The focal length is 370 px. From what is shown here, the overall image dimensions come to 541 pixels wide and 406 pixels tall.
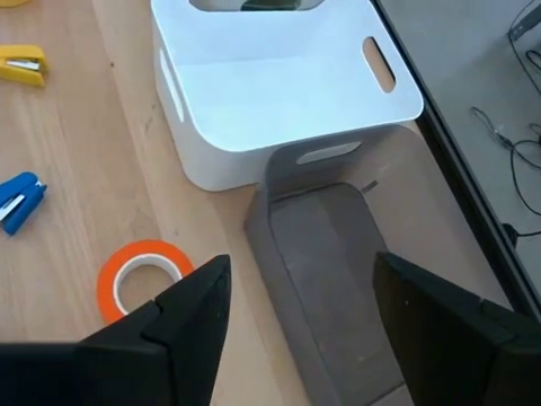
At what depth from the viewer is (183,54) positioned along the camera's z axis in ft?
1.04

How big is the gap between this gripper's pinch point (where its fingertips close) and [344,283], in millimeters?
209

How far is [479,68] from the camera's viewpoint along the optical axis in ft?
6.92

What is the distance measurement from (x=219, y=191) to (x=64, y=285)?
0.423ft

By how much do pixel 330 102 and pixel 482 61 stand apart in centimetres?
226.2

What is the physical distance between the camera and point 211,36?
309 mm

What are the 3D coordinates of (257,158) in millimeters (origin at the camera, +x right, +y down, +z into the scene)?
(-9, -30, 243)

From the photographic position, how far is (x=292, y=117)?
349 millimetres

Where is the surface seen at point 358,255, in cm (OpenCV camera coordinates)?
(7.7, 4.6, 32.1)

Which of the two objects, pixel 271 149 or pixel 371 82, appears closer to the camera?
pixel 271 149

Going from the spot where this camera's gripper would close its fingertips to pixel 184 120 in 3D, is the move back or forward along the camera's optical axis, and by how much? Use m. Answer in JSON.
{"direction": "forward", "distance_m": 0.134}

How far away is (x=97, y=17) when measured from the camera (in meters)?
0.32

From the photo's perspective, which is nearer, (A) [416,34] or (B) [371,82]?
(B) [371,82]

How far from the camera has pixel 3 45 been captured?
0.917ft

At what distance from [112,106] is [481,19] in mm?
2744

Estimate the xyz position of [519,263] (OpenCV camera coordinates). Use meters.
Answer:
(0.245, 0.060, 0.359)

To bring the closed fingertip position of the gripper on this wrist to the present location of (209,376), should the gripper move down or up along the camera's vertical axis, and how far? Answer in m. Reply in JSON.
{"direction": "down", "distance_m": 0.019}

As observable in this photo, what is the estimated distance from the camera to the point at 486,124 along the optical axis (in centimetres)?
192.5

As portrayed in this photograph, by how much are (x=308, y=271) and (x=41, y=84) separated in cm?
25.4

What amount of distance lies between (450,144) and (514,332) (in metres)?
0.37

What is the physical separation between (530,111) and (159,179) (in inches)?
98.15

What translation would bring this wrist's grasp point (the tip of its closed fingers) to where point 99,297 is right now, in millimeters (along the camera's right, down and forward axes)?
(-113, 38, 109)

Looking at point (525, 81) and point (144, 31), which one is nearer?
point (144, 31)

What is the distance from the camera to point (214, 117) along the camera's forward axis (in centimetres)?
31.9

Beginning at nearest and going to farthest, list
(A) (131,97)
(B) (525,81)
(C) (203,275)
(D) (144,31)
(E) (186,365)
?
(E) (186,365)
(C) (203,275)
(A) (131,97)
(D) (144,31)
(B) (525,81)

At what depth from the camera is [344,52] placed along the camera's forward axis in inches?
14.03

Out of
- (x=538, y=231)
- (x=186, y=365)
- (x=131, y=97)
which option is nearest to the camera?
(x=186, y=365)
